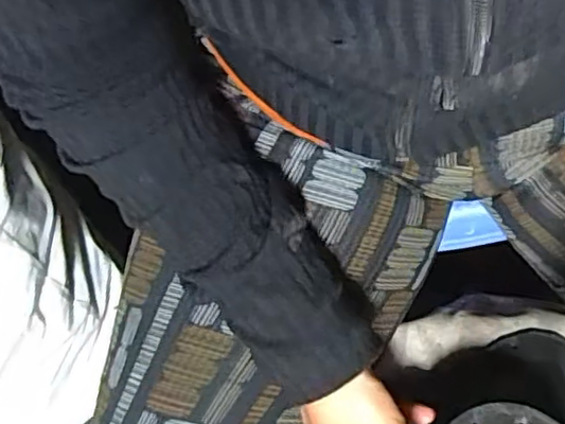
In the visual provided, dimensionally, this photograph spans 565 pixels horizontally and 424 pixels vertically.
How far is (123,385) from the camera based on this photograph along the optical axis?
0.417 m

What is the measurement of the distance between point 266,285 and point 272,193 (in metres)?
0.055

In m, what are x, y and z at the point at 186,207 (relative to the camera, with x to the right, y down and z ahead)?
(-0.050, -0.002, 0.364)

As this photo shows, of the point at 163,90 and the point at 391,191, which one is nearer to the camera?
the point at 163,90

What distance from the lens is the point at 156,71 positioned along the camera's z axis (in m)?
0.374

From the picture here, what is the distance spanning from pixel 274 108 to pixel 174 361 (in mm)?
165

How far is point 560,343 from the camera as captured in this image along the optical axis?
47.8 centimetres

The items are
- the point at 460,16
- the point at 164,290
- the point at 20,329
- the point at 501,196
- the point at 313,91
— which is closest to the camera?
the point at 460,16

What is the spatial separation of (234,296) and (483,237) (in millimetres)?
282

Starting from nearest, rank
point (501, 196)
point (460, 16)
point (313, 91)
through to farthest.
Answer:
point (460, 16) < point (313, 91) < point (501, 196)

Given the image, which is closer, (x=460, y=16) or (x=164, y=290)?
(x=460, y=16)

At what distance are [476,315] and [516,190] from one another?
0.104 metres

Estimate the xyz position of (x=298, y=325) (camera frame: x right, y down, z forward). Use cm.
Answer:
(1.0, 6.2, 35.8)

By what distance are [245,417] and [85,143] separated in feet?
0.601

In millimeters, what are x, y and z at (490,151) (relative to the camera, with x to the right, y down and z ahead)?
(128, -37, 398)

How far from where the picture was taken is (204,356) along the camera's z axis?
40.6 centimetres

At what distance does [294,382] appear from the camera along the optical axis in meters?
0.357

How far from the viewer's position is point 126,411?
0.410m

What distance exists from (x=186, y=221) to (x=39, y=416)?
317 millimetres

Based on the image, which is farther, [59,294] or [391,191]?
[59,294]

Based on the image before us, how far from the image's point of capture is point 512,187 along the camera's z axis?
1.515ft

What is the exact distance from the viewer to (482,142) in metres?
0.384

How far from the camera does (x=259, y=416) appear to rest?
0.405m
